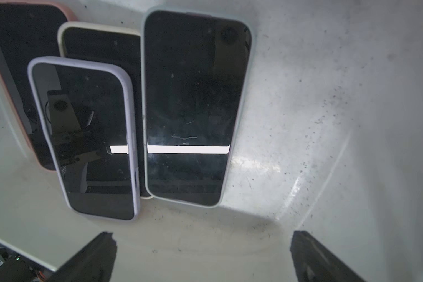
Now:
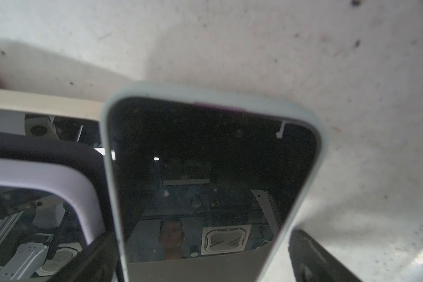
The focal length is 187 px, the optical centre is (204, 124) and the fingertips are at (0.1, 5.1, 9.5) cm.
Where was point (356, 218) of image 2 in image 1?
[287, 100]
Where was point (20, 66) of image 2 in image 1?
[94, 14]
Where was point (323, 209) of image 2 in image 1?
[267, 96]
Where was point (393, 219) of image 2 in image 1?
[308, 98]
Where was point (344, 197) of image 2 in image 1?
[278, 84]
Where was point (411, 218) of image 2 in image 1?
[316, 95]
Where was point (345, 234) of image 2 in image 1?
[284, 115]
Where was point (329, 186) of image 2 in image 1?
[268, 77]
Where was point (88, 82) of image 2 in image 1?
[131, 20]
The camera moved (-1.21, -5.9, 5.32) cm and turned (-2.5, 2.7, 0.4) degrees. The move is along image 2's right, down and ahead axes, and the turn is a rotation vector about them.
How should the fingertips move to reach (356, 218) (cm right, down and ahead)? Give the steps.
In image 1: (287, 100)
Lens distortion: small
Without the rotation = (287, 100) rotated by (2.5, -2.7, -0.4) degrees = (277, 92)
Shift in y = 92 − 218 = -126 px
Pixels from centre = 92 − 124 = -32 px
Depth = (focal length × move down − pixels from centre × move ahead) ÷ shift = (187 × (-5.9) − (-32) × 5.32) ÷ (-126) = (-1103.3 − (-170.24)) ÷ (-126) = -933.06 ÷ (-126) = 7.4 cm
Right of the camera ≈ 6.0 cm
Down from the camera ≈ 3.5 cm
Offset = (right, down, depth) − fingertips = (6.0, 3.5, 7.4) − (0.1, 5.1, 9.5) = (5.9, -1.6, -2.1) cm
Between the fingers? no
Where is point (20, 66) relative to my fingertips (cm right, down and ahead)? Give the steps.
In image 1: (94, 14)
Lens distortion: small, but non-square pixels can throw off triangulation
Depth ≈ 7.8 cm
Right of the camera = (x − centre x) × depth ÷ focal length = (20 − 204) × 7.8 ÷ 187 = -7.7 cm
Down from the camera = (y − centre y) × depth ÷ focal length = (66 − 124) × 7.8 ÷ 187 = -2.4 cm
Offset = (right, down, depth) − fingertips = (-7.7, -2.4, 7.8) − (0.1, 5.1, 9.5) = (-7.8, -7.5, -1.7) cm
Between the fingers? no
